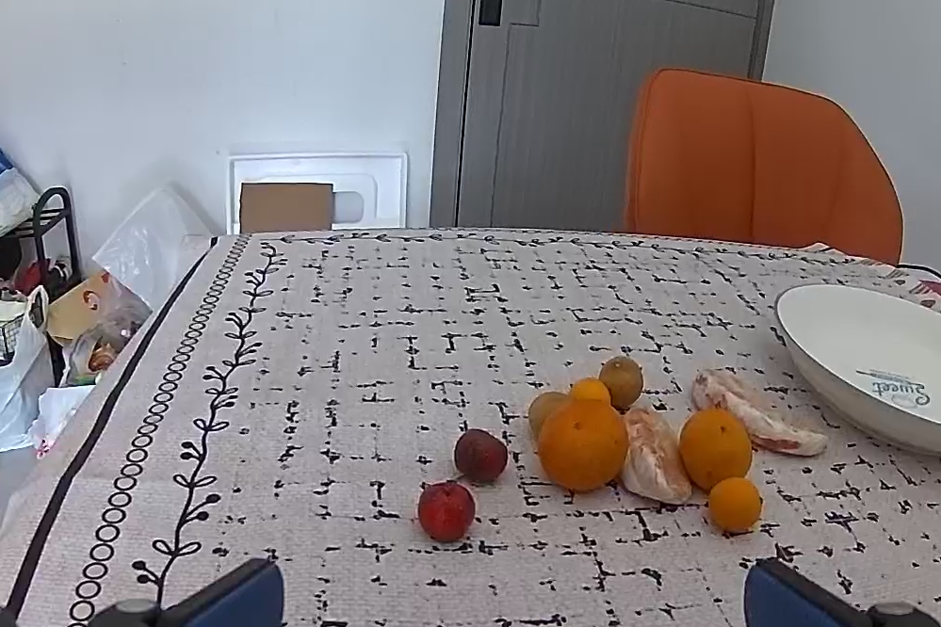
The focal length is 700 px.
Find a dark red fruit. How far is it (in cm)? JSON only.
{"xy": [443, 511], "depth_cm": 28.0}
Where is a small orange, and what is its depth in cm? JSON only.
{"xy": [715, 443], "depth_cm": 31.4}
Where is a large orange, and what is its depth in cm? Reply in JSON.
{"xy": [584, 439], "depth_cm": 30.8}
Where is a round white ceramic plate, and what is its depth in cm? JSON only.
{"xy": [919, 379], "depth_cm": 45.1}
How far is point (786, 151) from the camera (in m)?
0.94
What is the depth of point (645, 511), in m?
0.32
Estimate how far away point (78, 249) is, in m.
1.64
